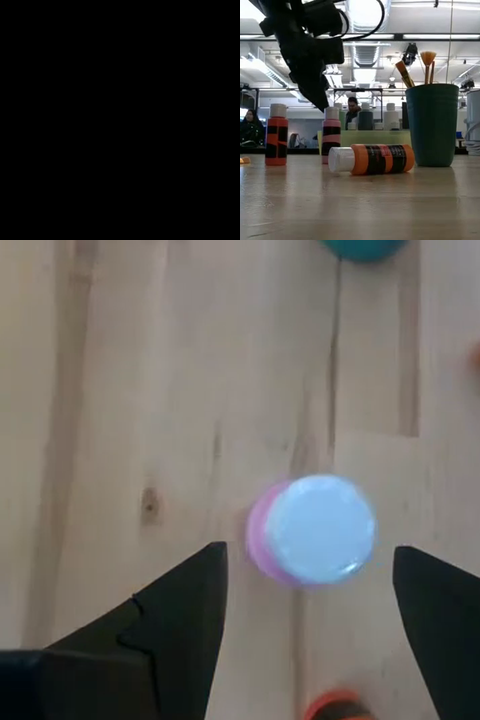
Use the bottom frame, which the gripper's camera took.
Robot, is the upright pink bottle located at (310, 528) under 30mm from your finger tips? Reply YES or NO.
YES
